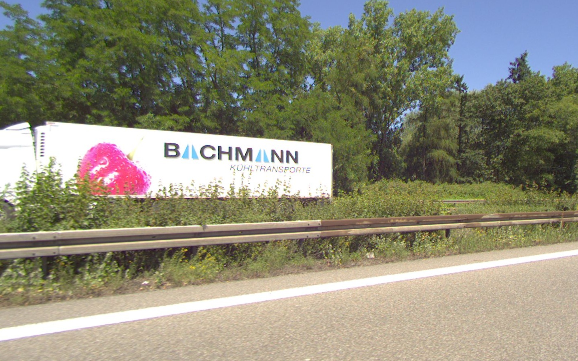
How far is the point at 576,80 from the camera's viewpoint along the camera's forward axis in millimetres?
73578

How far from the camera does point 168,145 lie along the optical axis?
17902mm

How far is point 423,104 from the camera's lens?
51.9 meters

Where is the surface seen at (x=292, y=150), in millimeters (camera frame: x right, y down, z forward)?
(189, -1506, 21006)

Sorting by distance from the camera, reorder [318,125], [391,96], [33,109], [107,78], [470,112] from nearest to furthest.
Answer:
[33,109]
[107,78]
[318,125]
[391,96]
[470,112]

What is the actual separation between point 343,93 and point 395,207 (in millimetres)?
31681

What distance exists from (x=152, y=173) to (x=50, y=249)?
12790 millimetres

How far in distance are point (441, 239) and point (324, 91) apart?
30472 mm

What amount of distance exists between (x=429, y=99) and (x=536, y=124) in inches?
621

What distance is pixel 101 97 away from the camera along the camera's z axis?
2760 centimetres

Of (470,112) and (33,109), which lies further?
(470,112)

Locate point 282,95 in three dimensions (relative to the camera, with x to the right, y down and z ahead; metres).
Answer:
(-0.54, -7.29, 35.44)

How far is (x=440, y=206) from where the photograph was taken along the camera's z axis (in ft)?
30.9

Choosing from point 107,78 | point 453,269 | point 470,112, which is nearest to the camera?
point 453,269

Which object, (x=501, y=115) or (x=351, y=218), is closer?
(x=351, y=218)

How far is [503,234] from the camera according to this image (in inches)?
371

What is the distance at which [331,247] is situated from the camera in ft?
24.7

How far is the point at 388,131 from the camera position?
5804cm

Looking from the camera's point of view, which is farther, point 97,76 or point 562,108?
point 562,108

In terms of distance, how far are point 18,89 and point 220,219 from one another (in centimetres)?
2406

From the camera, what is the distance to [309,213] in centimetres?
774

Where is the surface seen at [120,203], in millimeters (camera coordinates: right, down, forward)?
(-2855, 378, 6819)

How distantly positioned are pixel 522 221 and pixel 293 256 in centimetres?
735
